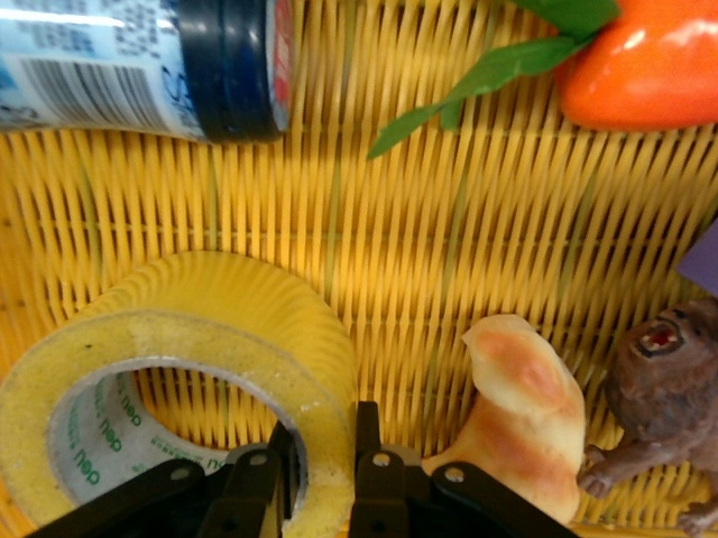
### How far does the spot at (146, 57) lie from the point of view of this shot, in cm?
I'd say 9.3 cm.

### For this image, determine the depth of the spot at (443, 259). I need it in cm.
I'd estimate 16.4 cm.

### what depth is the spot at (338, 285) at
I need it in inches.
I'd say 6.5 in.

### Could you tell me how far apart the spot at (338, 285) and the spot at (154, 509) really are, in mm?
Straight line: 92 mm.

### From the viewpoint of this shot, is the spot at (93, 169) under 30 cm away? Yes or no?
yes

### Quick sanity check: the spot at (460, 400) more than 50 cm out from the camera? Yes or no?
no

